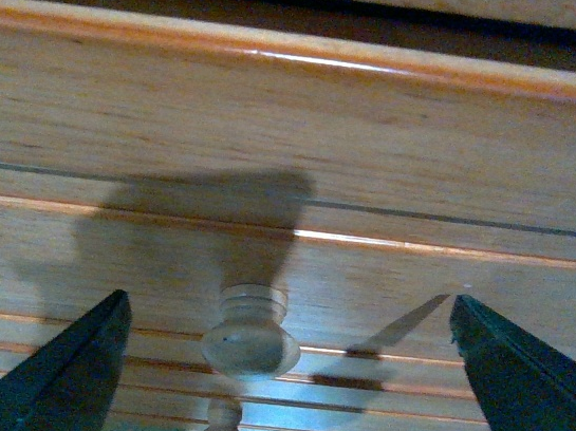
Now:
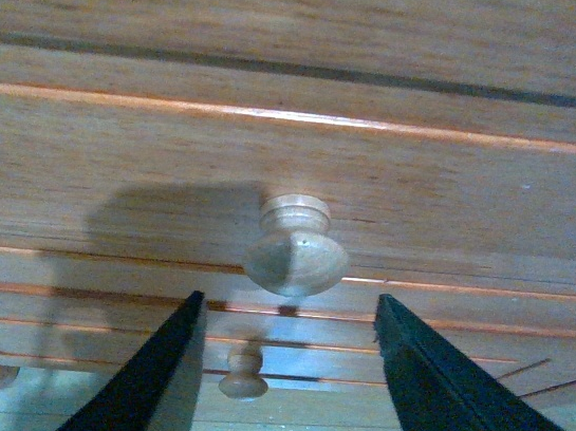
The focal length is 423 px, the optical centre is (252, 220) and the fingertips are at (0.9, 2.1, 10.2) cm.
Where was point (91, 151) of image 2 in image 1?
[60, 246]
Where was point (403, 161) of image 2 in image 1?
[348, 263]
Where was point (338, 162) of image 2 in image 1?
[289, 262]
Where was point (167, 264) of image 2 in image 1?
[145, 332]
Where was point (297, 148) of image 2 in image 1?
[249, 250]
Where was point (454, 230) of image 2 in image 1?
[407, 316]
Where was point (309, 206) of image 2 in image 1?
[263, 296]
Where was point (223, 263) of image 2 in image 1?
[195, 333]
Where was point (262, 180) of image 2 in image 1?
[221, 272]
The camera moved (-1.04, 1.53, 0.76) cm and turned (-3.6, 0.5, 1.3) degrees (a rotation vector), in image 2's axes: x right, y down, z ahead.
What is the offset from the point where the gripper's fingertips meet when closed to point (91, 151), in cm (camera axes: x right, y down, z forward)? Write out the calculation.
Same point in image 1: (60, 246)
Lens distortion: small
Corrected for the turn = (60, 246) rotated by (3.6, -0.5, -1.3) degrees = (56, 224)
Disparity in y = 224 - 151 = 73 px
Pixels from centre = 224 - 220 = 4 px
Depth = (focal length * move down - pixels from centre * move ahead) / disparity = (423 * 1.53 - 4 * 0.76) / 73 = (647.19 - 3.04) / 73 = 644.15 / 73 = 8.8 cm
Right of the camera = (x - centre x) * depth / focal length = (91 - 252) * 8.8 / 423 = -3.3 cm
Down from the camera = (y - centre y) * depth / focal length = (151 - 220) * 8.8 / 423 = -1.4 cm
From the fingertips = (right, down, depth) - fingertips = (-3.3, -1.4, 8.8) - (0.9, 2.1, 10.2) = (-4.2, -3.5, -1.4) cm
If I closed now, would that point be between the fingertips? no
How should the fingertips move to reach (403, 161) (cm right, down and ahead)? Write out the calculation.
Same point in image 1: (348, 263)
Lens distortion: small
Corrected for the turn = (348, 263) rotated by (3.6, -0.5, -1.3) degrees = (344, 234)
Disparity in y = 234 - 161 = 73 px
Pixels from centre = 234 - 220 = 14 px
Depth = (focal length * move down - pixels from centre * move ahead) / disparity = (423 * 1.53 - 14 * 0.76) / 73 = (647.19 - 10.64) / 73 = 636.55 / 73 = 8.7 cm
Right of the camera = (x - centre x) * depth / focal length = (403 - 252) * 8.7 / 423 = 3.1 cm
Down from the camera = (y - centre y) * depth / focal length = (161 - 220) * 8.7 / 423 = -1.2 cm
From the fingertips = (right, down, depth) - fingertips = (3.1, -1.2, 8.7) - (0.9, 2.1, 10.2) = (2.2, -3.3, -1.5) cm
If I closed now, would that point be between the fingertips? no
